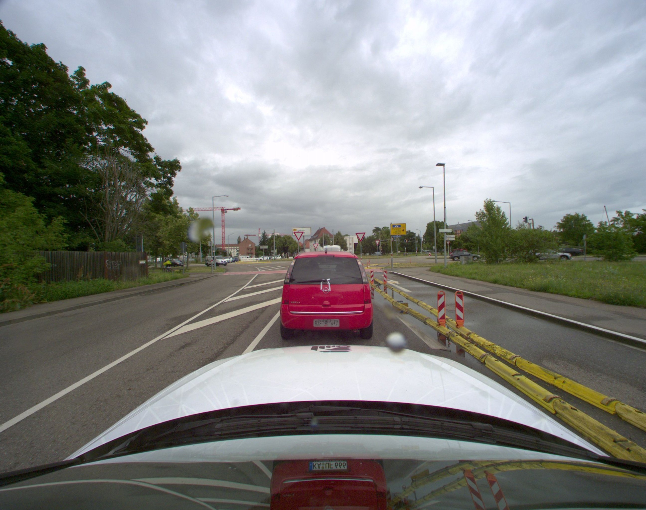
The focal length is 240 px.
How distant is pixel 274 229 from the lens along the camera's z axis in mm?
68907

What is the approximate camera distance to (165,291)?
40.3ft

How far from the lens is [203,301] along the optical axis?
8.73 metres

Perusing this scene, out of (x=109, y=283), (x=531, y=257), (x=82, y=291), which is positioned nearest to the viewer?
(x=82, y=291)

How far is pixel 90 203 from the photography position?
14.3 metres

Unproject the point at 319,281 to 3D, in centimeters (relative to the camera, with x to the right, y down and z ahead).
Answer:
(-13, 47, 406)

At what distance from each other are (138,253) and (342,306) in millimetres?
16898

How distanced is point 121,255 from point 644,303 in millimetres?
21273

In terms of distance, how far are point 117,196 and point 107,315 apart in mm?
11105

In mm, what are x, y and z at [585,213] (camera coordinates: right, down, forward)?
(72885, -11366, 68435)

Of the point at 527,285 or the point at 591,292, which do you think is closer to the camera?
the point at 591,292

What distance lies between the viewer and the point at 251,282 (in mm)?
14709

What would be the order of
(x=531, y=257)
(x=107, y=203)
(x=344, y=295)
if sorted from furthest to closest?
(x=531, y=257), (x=107, y=203), (x=344, y=295)

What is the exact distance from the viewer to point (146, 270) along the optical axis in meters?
16.1

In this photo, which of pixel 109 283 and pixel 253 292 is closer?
pixel 253 292

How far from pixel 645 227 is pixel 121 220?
73313mm

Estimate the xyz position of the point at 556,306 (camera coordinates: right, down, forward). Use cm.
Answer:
(584, 133, 618)

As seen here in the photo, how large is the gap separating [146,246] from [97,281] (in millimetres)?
4744

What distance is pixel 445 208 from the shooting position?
722 inches

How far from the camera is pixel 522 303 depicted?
262 inches

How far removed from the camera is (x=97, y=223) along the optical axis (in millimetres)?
15139

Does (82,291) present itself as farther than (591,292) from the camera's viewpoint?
Yes

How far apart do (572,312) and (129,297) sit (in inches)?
616
